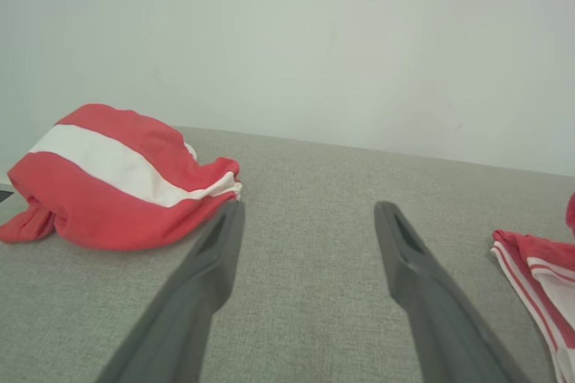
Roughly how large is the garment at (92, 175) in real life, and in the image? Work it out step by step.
Actual span ≈ 18.2 cm
Endpoints: (10, 170), (241, 186)
Span in the image = √((241 − 10)² + (186 − 170)²) = 232 px
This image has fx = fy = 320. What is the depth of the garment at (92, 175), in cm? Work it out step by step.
Distance from the camera = focal length × actual span / span in the image = 320 × 18.2 / 232 = 25.1 cm
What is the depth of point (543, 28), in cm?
52.5
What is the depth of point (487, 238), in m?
0.290
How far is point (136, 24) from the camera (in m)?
0.570
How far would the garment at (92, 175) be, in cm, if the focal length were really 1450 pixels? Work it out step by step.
Distance from the camera = focal length × actual span / span in the image = 1450 × 18.2 / 232 = 113.8 cm
